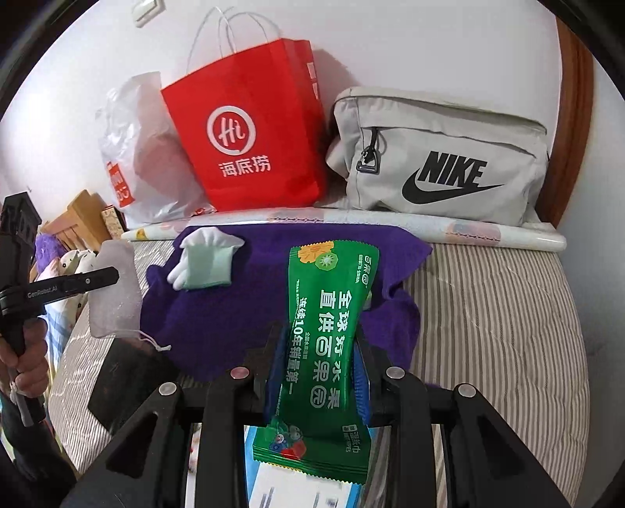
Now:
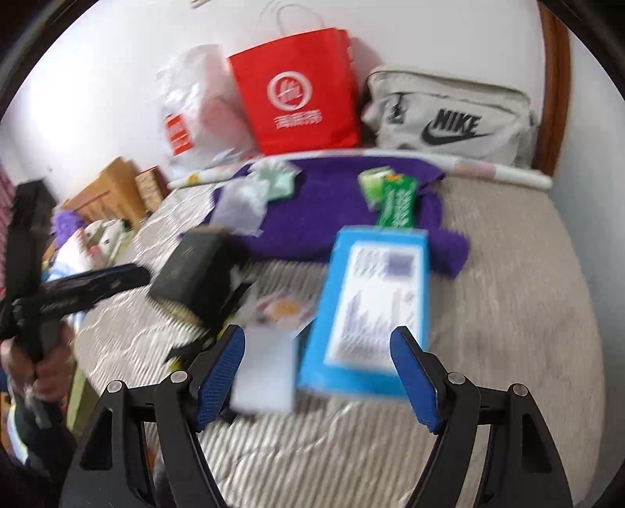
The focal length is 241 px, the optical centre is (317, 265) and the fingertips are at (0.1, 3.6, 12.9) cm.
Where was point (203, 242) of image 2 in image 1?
[127, 359]
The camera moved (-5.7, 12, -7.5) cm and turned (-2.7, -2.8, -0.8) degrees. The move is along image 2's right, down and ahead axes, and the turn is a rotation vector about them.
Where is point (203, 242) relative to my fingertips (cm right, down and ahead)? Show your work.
Same point in image 1: (127, 359)
Lens distortion: too large to triangulate
Estimated depth ≈ 27.3 cm
Right of the camera ≈ -14.1 cm
Down from the camera ≈ -2.9 cm
Offset = (right, down, depth) - fingertips = (-14.1, -2.9, 27.3) - (0.1, 3.6, 12.9) = (-14.2, -6.5, 14.4) cm
Is that point where the fingertips would close? no
